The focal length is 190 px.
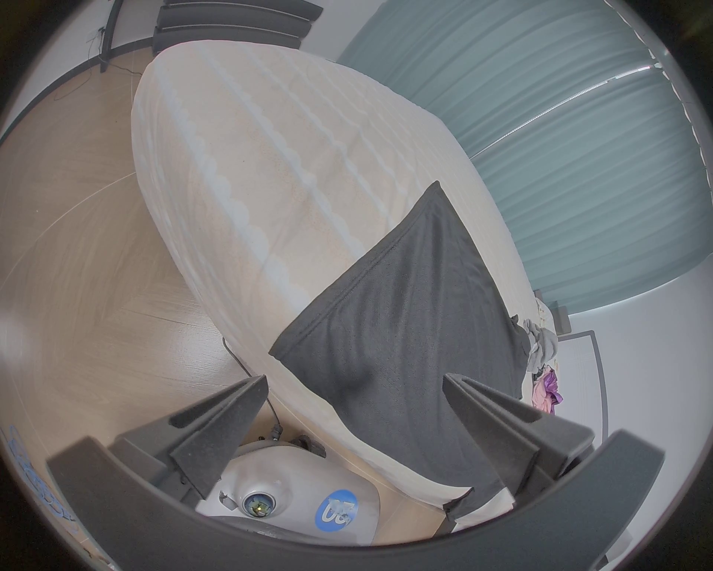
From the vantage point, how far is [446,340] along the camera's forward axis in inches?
9.07

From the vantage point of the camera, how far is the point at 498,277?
1.604 feet

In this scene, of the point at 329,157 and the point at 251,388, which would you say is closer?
the point at 251,388

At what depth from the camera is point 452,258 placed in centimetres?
30.0

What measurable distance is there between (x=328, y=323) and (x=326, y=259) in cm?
5.5

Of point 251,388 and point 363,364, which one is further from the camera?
point 363,364

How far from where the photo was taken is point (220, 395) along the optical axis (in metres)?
0.063

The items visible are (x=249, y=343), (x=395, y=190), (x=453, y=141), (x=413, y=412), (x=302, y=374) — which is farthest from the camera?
(x=453, y=141)

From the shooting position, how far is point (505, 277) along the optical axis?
22.18 inches

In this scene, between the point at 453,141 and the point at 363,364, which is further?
the point at 453,141

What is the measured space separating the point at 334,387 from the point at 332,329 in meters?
0.050

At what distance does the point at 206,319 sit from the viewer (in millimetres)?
415

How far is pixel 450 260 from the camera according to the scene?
292 millimetres

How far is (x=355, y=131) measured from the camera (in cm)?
25.0

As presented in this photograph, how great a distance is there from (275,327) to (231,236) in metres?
0.080

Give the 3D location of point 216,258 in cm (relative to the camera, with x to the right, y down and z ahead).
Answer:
(-11.8, -2.4, 14.2)

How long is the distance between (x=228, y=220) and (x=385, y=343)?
0.170m

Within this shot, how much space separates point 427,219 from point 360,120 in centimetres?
21.6

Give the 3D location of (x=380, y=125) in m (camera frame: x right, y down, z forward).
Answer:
(0.049, -0.321, 0.315)

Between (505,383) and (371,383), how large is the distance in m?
0.394

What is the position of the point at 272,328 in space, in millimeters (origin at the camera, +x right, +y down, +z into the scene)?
(-69, 35, 149)

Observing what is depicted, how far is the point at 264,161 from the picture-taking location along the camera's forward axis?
14.9cm

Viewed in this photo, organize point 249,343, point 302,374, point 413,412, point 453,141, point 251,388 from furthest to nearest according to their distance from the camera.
point 453,141, point 249,343, point 413,412, point 302,374, point 251,388
